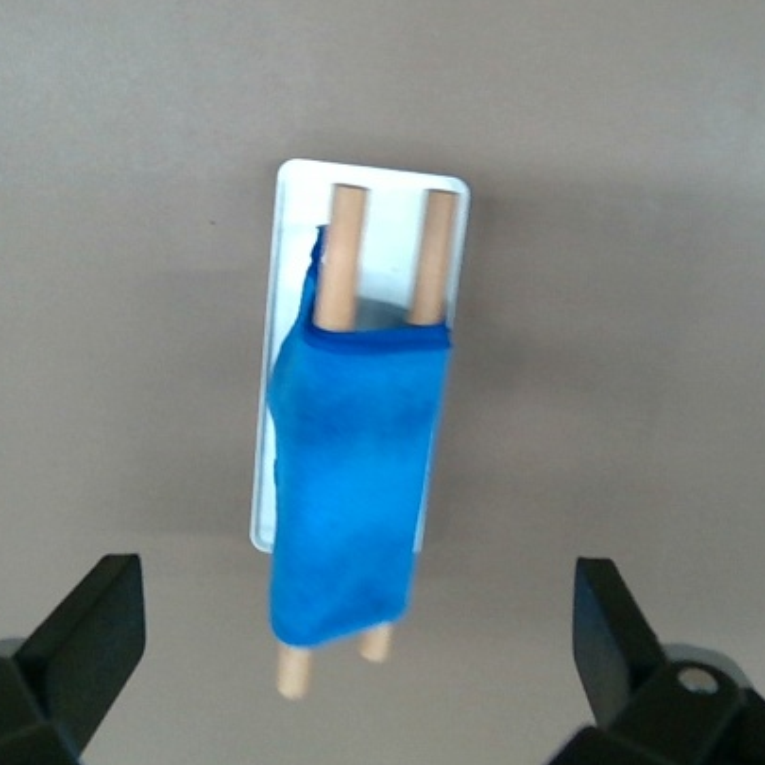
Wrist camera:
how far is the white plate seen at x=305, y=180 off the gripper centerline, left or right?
4.6 centimeters left
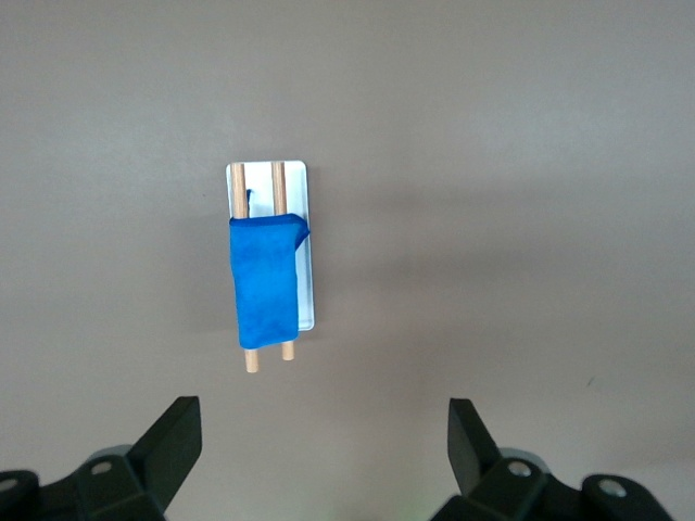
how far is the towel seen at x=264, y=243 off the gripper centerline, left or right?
8.7 centimeters left
